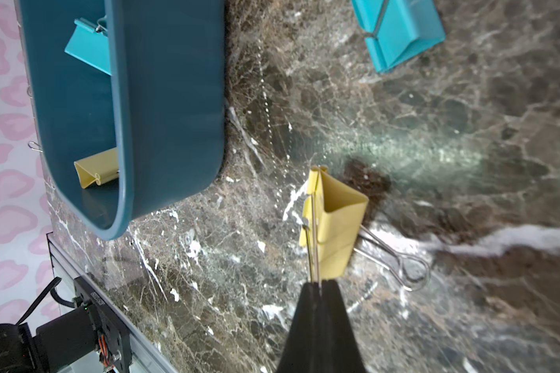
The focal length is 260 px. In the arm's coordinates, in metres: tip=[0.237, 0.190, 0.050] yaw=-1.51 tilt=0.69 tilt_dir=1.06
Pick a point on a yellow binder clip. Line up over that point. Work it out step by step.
Yellow binder clip: pixel (335, 221)
Spot straight below the gripper: (366, 250)
Offset right in the image ≈ -0.003 m
Offset up in the image ≈ 0.021 m
Image right, in the arm's axes = (cos(yaw), sin(yaw)) = (cos(-1.51), sin(-1.51)) = (0.061, -0.998)
Image up, in the arm's axes = (-sin(yaw), cos(yaw)) = (0.998, 0.061)
Move = offset right · image right + offset up · image up = -0.003 · (0.061, -0.998) + 0.021 · (0.998, 0.061) = (0.021, 0.004) m
Target = tip + move = (0.237, 0.190) + (0.021, 0.004) = (0.258, 0.194) m
Length of the move = √(0.021² + 0.004²) = 0.021 m
Lined up already (within 0.02 m)? 0.021 ≥ 0.02, so no
